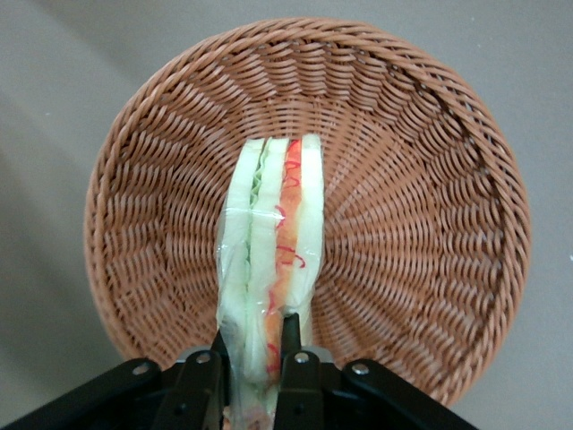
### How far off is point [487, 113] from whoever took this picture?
20.3cm

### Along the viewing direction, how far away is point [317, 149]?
17.9cm

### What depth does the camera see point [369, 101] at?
24.0cm

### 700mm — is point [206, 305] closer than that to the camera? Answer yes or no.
yes

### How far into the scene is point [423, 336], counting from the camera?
26.0cm

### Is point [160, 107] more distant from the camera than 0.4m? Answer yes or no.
no

